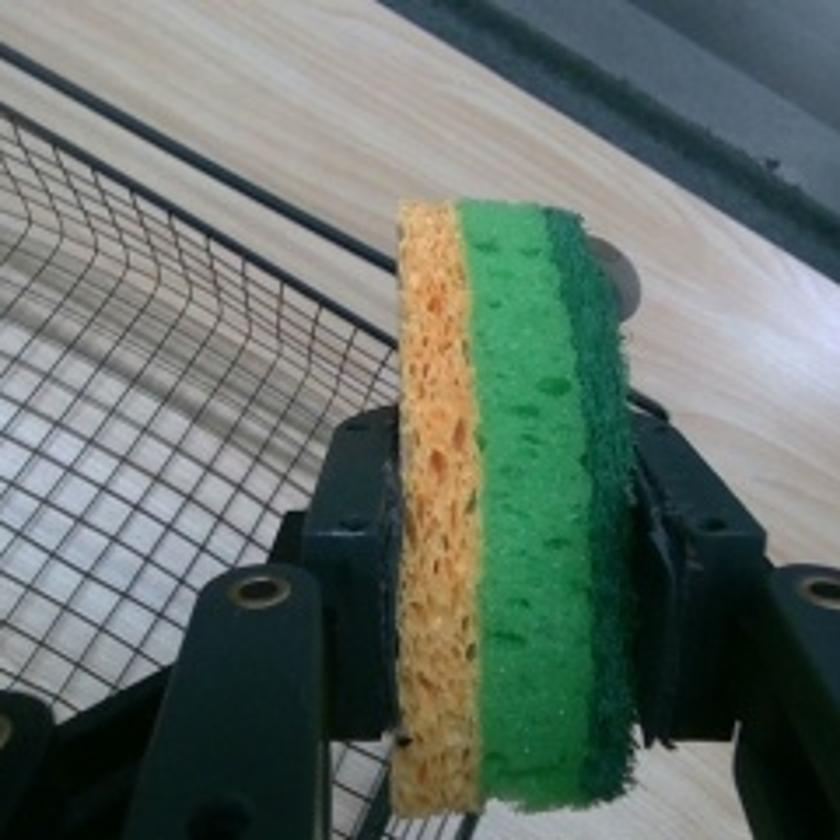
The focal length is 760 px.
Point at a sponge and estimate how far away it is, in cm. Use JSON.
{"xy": [516, 446], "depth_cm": 8.2}
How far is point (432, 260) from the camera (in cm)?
9.3
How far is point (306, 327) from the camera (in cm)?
30.6
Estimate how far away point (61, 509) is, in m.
0.26
